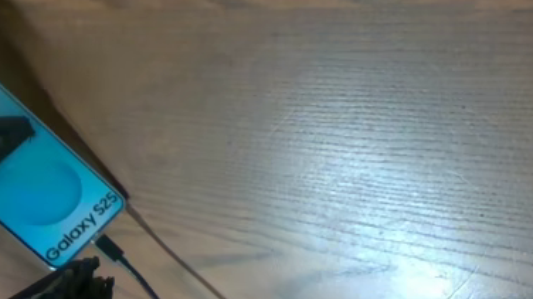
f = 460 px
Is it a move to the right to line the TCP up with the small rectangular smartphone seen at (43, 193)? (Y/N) N.
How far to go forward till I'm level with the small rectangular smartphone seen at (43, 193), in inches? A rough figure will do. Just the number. 8
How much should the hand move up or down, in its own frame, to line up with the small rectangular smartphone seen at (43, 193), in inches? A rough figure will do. 5 down
